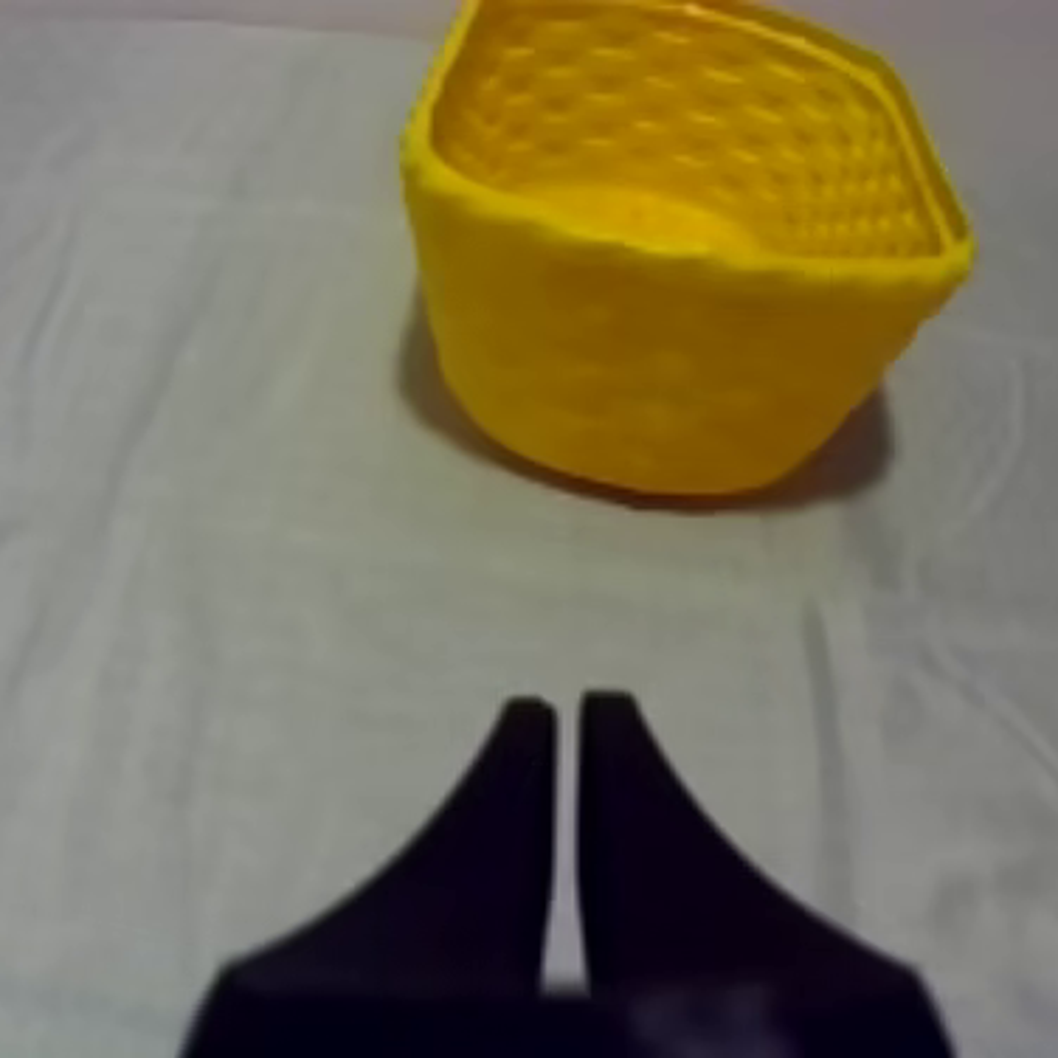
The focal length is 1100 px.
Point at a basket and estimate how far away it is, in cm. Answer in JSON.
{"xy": [786, 220], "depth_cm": 46.9}
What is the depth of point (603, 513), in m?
0.361
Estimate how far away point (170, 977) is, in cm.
23.2
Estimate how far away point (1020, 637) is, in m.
0.358
